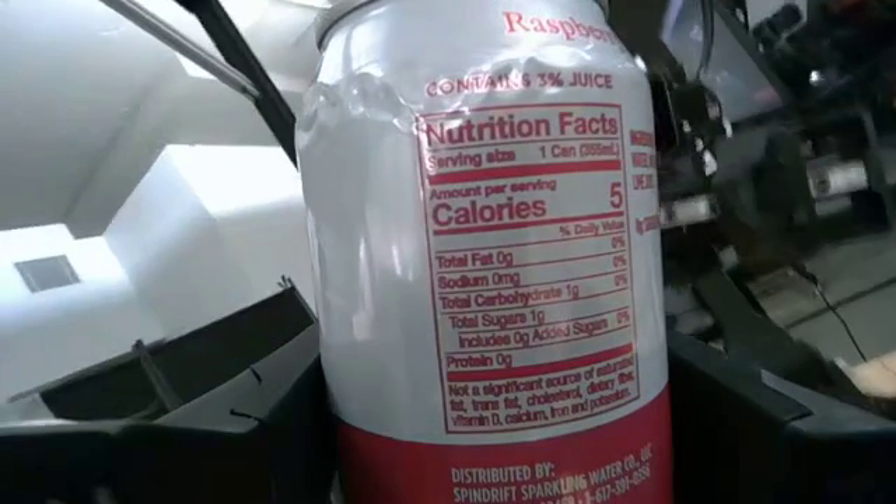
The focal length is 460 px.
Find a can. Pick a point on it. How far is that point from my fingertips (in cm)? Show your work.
Where the fingertips would meet: pixel (500, 329), depth ≈ 10.9 cm
Can: pixel (489, 252), depth ≈ 6.5 cm
Forward = object depth − fingertip depth = 6.5 − 10.9 = -4.4 cm
Right of the fingertips ≈ -0.6 cm
Down from the fingertips ≈ -1.8 cm
Straight-line distance = √(forward² + right² + down²) = √((-4.4)² + (-0.6)² + (-1.8)²) = 4.8 cm
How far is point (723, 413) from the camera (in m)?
0.07
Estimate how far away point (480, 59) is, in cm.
6.6
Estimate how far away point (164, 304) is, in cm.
286.7
